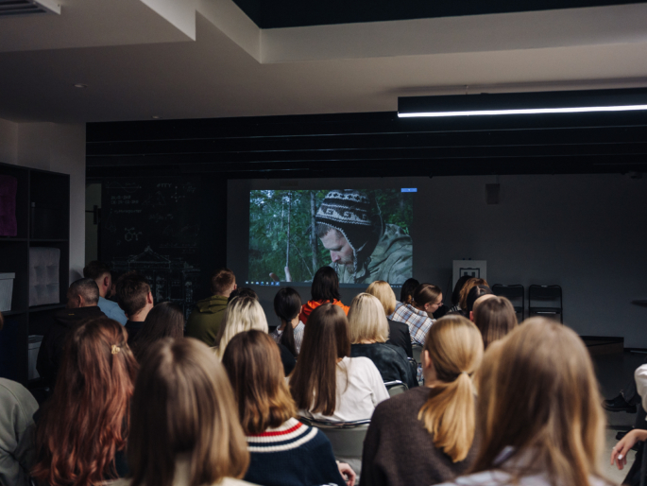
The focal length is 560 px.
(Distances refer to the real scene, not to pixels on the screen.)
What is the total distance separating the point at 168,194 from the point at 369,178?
3519 millimetres

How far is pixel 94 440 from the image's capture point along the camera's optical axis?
1734 mm

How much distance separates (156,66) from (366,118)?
225 centimetres

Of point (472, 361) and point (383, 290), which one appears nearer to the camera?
point (472, 361)

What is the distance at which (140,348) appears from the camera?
2.77 meters

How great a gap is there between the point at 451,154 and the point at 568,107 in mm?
3508

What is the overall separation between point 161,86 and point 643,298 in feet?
28.8

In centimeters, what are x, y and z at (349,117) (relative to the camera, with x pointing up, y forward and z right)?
(122, 550, 26)

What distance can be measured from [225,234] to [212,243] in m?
0.88

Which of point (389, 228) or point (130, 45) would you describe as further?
point (389, 228)

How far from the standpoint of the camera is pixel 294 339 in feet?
12.6

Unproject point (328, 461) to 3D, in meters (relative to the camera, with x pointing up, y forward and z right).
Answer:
(-0.67, 1.71, 0.01)

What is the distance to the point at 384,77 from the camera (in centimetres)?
417

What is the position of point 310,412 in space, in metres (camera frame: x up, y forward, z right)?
(-0.72, 2.38, -0.06)

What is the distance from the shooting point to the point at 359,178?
10.2m

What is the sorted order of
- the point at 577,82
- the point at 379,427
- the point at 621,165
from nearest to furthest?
the point at 379,427 < the point at 577,82 < the point at 621,165

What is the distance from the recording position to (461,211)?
10137 millimetres

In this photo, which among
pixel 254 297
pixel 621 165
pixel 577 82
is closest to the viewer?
pixel 254 297

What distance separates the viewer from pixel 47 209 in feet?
16.9

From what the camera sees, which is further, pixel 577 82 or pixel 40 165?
pixel 40 165

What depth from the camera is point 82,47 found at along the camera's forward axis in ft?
11.1

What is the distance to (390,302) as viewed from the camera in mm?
4582

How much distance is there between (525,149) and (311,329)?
602cm
